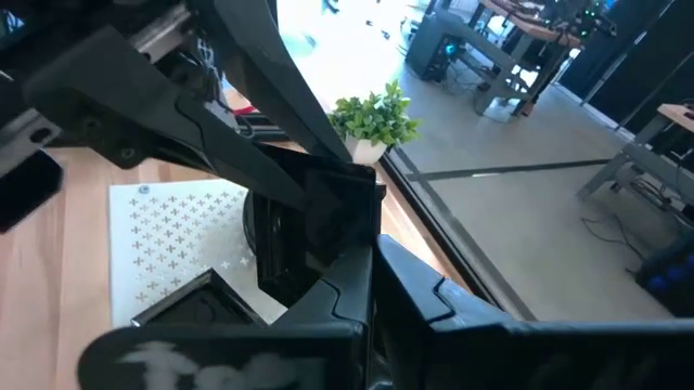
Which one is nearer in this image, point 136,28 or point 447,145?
point 136,28

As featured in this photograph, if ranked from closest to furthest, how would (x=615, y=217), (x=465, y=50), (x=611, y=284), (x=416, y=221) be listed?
(x=416, y=221) < (x=611, y=284) < (x=615, y=217) < (x=465, y=50)

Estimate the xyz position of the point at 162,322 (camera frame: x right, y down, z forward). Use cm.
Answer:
(-12.4, 8.8, 23.8)

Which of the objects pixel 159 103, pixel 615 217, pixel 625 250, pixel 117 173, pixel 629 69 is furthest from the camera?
pixel 629 69

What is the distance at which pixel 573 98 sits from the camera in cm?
477.8

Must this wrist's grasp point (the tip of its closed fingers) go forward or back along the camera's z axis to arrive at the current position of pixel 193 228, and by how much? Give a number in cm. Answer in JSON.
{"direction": "forward", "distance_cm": 20.3}

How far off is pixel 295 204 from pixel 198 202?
9.75 inches

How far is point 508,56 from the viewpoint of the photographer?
3126mm

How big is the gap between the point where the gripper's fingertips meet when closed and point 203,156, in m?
0.066

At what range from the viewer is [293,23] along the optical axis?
11.954ft

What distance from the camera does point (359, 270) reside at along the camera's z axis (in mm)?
79

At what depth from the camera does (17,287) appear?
373 mm

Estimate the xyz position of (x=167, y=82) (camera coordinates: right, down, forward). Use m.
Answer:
(-0.054, -0.034, 0.107)

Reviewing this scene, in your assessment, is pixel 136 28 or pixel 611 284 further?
pixel 611 284

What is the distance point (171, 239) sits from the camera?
11.71 inches

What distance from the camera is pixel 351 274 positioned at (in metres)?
0.077

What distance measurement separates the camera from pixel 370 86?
121.77 inches

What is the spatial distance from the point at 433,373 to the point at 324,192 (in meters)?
0.068

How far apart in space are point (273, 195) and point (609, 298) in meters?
2.525

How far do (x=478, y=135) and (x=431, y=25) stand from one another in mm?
1244

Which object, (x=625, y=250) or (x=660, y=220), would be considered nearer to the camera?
(x=625, y=250)

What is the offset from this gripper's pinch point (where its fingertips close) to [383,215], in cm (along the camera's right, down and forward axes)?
(5.8, 2.2, 53.2)

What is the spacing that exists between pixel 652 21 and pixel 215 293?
552.9 centimetres

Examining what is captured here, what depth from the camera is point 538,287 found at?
1897mm

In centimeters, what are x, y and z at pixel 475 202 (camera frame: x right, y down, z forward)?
(85.1, 6.2, 230.7)

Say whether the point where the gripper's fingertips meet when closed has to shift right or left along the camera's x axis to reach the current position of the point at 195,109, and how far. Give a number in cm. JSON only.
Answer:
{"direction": "left", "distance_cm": 5.7}

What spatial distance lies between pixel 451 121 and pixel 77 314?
10.110 ft
